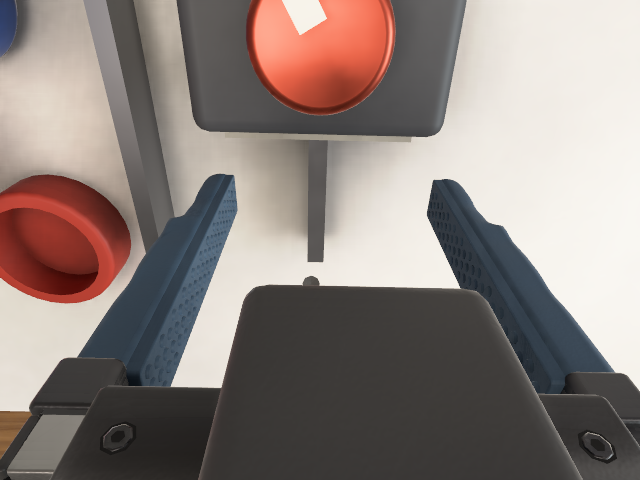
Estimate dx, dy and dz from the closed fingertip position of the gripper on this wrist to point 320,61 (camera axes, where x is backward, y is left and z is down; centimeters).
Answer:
(2.8, 0.5, -4.3)

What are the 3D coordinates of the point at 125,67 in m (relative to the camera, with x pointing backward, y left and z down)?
(-0.195, 0.095, -0.084)

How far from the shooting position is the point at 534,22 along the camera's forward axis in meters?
0.21

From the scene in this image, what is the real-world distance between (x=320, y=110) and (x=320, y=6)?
3.4 cm

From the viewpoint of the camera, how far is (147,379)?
8.2 cm

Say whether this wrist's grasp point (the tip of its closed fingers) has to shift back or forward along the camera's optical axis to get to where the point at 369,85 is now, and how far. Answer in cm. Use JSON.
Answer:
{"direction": "back", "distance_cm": 2.4}

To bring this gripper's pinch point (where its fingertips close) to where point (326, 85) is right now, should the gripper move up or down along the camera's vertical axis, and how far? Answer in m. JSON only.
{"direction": "up", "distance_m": 0.037}

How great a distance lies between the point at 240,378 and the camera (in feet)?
0.13

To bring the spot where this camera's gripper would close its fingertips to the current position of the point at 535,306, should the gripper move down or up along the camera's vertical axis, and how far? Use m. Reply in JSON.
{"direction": "down", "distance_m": 0.035}

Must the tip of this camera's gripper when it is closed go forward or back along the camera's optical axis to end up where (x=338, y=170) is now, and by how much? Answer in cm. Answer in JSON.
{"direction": "forward", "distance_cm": 8.2}

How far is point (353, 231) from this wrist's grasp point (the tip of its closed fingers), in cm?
10.8

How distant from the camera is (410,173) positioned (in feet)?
0.82

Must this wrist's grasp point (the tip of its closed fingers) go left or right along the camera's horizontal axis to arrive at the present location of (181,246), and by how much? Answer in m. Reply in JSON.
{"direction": "left", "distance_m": 0.045}

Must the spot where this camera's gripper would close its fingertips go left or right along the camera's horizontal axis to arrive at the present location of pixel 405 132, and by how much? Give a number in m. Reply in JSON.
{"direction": "right", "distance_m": 0.035}

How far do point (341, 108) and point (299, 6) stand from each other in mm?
36

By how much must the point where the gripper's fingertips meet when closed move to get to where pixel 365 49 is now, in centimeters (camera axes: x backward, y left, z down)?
(3.0, -1.0, -4.7)

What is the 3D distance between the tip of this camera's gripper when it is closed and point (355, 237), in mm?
111

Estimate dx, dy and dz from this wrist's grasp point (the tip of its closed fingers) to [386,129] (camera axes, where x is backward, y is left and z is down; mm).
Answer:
(-19, -26, -33)

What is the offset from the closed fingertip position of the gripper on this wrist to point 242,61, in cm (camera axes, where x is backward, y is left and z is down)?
(-0.3, 3.9, -5.7)

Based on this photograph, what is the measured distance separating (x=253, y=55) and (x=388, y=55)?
4.7cm
